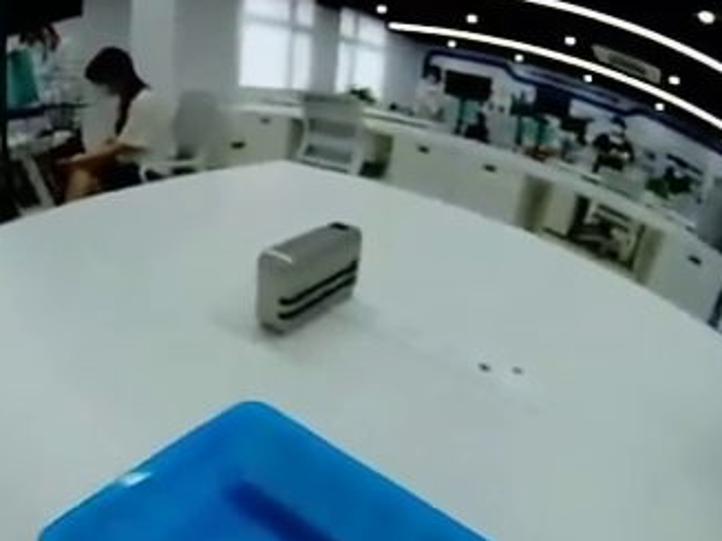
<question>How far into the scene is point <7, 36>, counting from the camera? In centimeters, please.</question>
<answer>Point <7, 36> sits about 119.7 cm away.</answer>
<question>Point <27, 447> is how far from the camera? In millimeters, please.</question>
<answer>Roughly 207 mm from the viewpoint.</answer>
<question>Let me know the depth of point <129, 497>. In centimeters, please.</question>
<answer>Roughly 14.9 cm.</answer>
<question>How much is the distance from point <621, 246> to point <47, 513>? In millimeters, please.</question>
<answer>Around 4849 mm, point to point.</answer>
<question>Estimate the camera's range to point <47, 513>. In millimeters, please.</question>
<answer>Around 171 mm.</answer>
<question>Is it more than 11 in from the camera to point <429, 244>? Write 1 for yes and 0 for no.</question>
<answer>1</answer>
